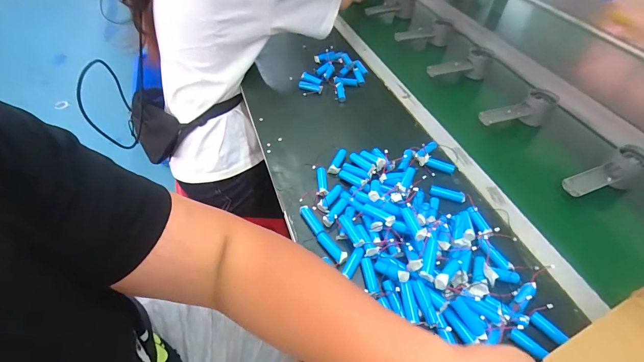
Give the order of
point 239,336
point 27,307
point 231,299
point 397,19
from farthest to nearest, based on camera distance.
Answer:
point 397,19, point 239,336, point 231,299, point 27,307

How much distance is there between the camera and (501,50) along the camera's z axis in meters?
0.992

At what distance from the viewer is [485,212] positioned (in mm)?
499

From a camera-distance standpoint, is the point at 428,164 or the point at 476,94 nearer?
the point at 428,164

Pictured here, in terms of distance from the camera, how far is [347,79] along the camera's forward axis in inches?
28.16

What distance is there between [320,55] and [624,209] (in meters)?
0.667

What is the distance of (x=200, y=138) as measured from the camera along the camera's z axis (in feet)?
2.355

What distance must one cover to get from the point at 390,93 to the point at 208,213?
0.517 metres

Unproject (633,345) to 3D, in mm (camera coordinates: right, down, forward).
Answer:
(309, 163, 324)

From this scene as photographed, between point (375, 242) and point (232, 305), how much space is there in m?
0.209

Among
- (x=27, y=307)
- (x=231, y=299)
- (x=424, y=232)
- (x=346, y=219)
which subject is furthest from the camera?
(x=346, y=219)

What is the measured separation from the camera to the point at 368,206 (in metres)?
0.475

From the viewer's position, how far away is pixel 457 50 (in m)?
0.883

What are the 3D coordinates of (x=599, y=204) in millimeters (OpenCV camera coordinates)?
(502, 42, 591)

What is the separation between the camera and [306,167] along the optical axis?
538mm

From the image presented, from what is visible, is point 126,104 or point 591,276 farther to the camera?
point 126,104

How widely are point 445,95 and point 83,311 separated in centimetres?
80.3

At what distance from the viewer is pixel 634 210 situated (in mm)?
561

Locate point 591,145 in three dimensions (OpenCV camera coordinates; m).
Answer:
(0.496, -0.065, 0.602)

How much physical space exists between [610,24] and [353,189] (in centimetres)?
189.0

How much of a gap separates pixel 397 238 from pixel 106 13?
5.987ft

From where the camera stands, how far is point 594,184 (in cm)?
51.5
